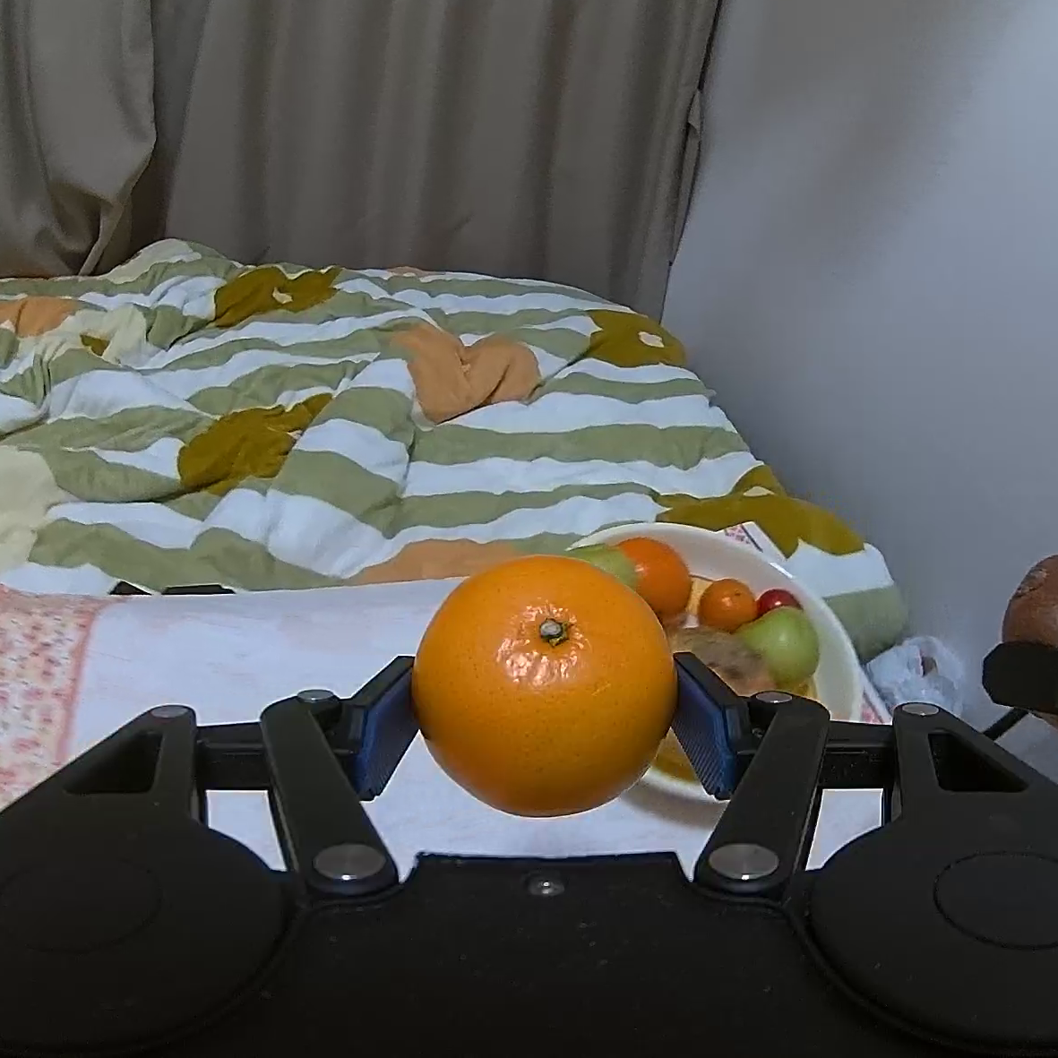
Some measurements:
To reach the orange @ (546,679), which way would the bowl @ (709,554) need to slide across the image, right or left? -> left
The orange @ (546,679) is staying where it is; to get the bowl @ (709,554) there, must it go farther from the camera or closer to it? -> closer
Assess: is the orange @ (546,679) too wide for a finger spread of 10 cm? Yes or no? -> no
